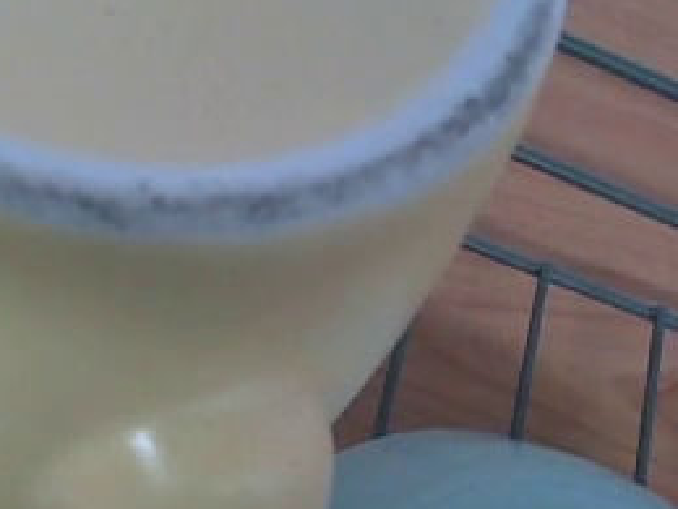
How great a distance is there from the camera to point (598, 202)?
0.971 feet

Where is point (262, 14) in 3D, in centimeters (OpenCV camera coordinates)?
(-0.6, -1.7, 7.4)

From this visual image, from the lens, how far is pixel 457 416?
249mm

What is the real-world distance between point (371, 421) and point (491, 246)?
0.202ft

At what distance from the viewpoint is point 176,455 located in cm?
6.9

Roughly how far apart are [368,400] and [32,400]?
0.582 ft

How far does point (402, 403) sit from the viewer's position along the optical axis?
245 millimetres

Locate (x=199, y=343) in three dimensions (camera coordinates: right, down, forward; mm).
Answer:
(-10, 6, 70)

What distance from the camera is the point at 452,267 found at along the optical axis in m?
0.27

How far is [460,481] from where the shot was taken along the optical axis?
0.17 metres

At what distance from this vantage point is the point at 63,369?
0.07 m

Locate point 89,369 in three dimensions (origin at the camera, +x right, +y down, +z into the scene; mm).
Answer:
(-17, 8, 68)

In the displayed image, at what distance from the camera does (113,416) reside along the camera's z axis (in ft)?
0.23

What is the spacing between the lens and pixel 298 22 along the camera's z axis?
0.07 m

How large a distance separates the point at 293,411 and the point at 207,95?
0.02 m
